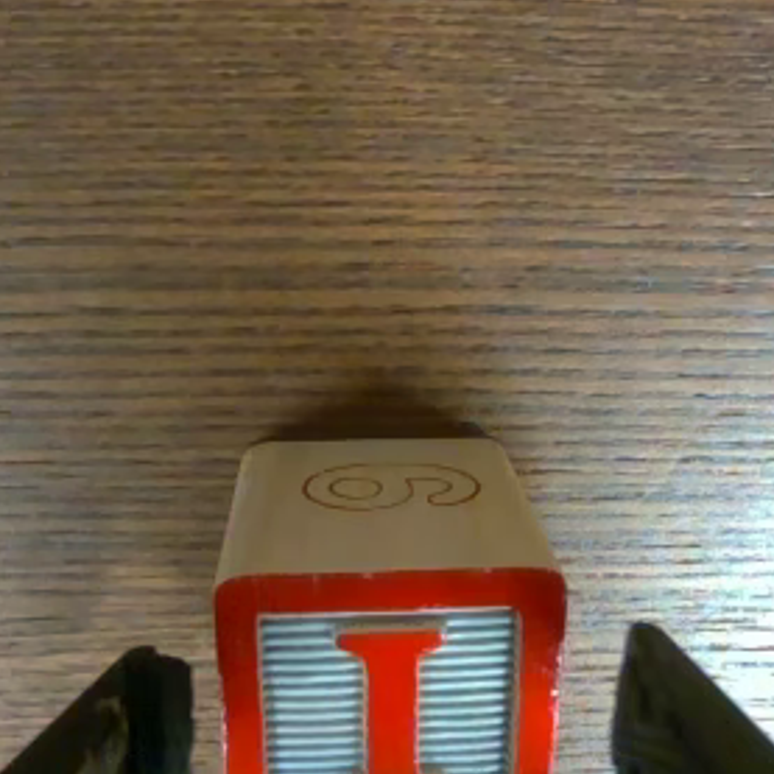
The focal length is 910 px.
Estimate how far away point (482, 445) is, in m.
0.102
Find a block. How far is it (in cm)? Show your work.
Position in the image: (389, 593)
Endpoints: (219, 649), (560, 642)
Span in the image = √((560 - 219)² + (649 - 642)²) = 341 px
Real span ≈ 3.0 cm
Distance from the camera = focal length × real span / span in the image = 910 × 3.0 / 341 = 8.0 cm
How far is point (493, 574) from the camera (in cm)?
7.9
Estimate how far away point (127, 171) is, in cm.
9.6
